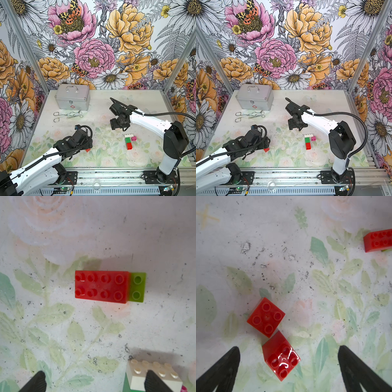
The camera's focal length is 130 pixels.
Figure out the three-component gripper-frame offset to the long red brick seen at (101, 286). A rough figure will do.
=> right: 6 millimeters, up: 39 millimeters and forward: 73 millimeters
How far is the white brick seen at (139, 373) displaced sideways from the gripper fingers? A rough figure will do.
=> right: 56 millimeters
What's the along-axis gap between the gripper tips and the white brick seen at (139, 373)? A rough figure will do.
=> 47 millimeters
